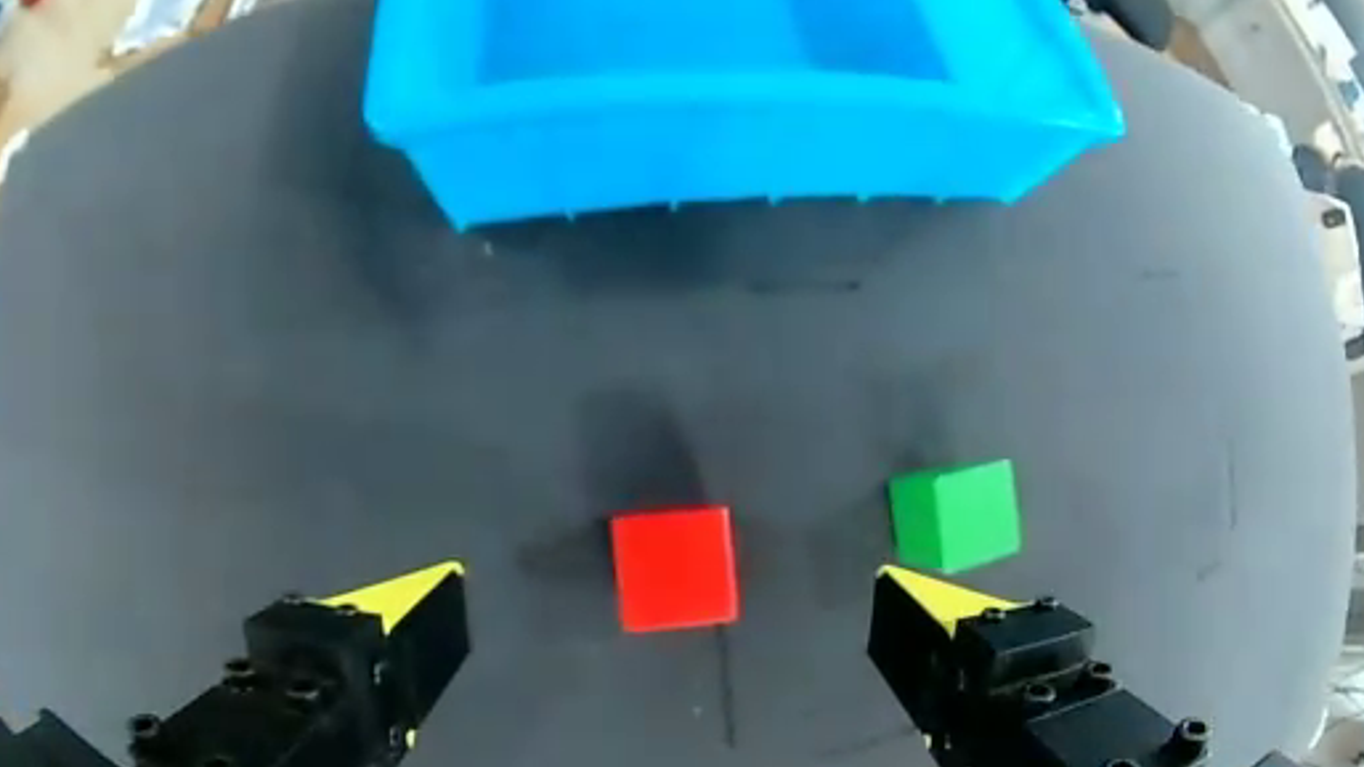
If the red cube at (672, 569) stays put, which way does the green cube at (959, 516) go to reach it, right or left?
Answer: left
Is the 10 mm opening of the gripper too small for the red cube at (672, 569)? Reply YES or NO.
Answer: YES
